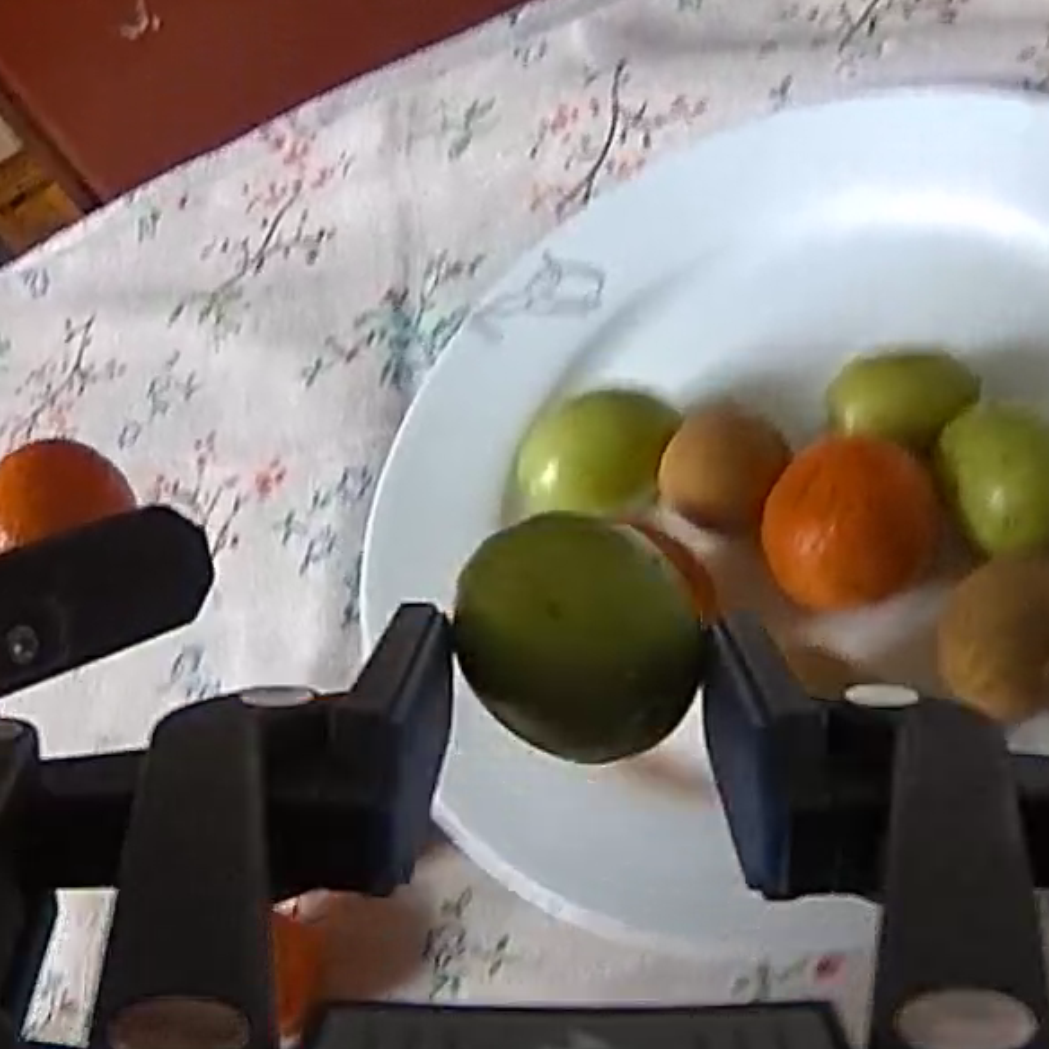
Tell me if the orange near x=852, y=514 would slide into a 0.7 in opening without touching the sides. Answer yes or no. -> no
